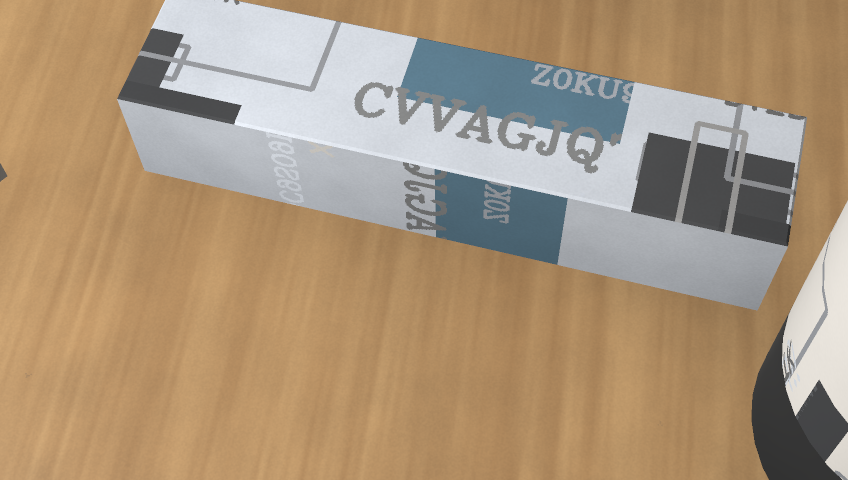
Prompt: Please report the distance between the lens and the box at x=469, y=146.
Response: about 37.1cm

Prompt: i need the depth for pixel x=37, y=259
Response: about 40.3cm

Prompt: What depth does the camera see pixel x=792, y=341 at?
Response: about 32.7cm

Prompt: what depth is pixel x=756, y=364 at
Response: about 38.0cm

